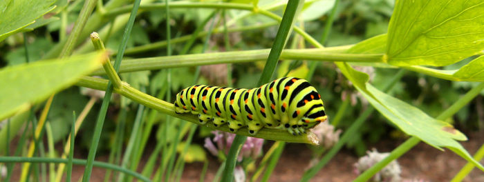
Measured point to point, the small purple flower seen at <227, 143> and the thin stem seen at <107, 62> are 12cm apart.
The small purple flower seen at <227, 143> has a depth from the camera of 24cm.
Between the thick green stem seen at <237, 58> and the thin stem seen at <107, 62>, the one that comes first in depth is the thin stem.
